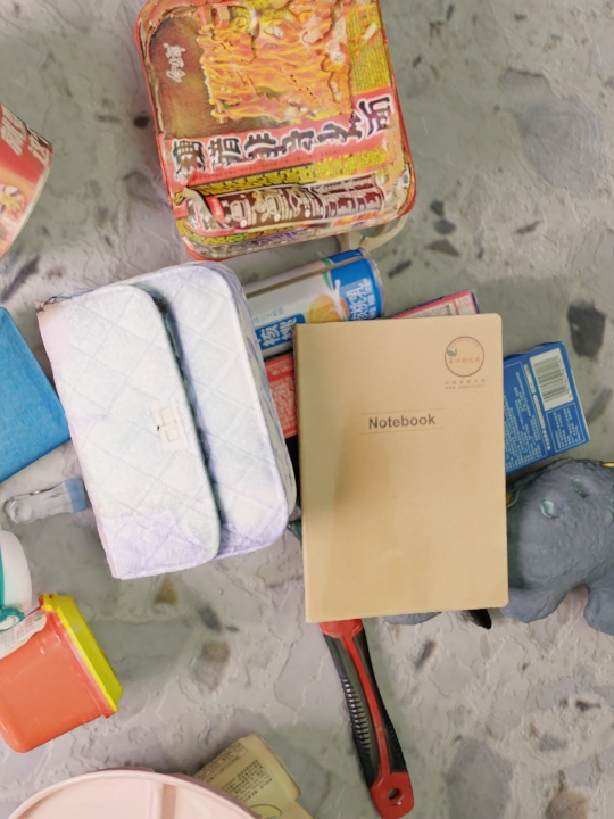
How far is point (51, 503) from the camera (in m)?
0.702
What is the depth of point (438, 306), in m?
0.732
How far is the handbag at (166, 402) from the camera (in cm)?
67.9
